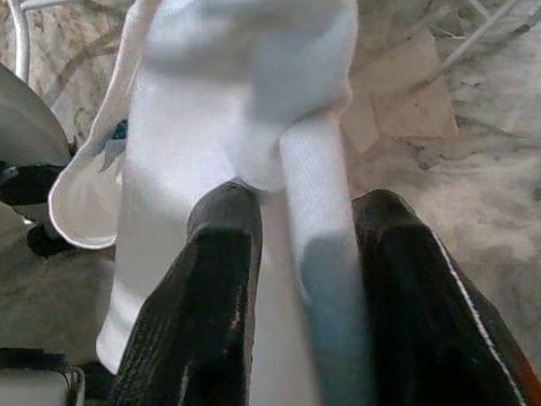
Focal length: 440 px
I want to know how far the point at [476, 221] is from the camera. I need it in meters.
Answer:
Roughly 0.908m from the viewpoint.
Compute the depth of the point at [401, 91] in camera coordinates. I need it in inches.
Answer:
Depth: 39.4in.
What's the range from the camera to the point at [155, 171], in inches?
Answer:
4.9in, roughly.
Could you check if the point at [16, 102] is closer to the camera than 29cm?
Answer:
no
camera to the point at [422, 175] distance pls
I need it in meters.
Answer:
0.929m from the camera.
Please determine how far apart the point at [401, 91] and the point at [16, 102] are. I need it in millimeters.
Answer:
It comes to 811mm.
